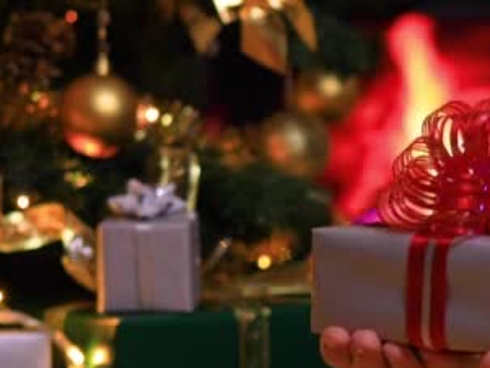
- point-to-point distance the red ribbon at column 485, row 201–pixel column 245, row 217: 1.6 feet
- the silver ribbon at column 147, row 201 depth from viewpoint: 4.8 feet
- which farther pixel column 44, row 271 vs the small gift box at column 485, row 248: Pixel column 44, row 271
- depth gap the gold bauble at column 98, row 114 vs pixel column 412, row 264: 1.3 feet
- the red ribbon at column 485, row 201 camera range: 3.9 feet
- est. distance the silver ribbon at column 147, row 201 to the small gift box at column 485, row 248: 1.3 feet
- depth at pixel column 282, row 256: 5.5 feet
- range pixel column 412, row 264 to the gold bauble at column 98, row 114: 1.5 feet
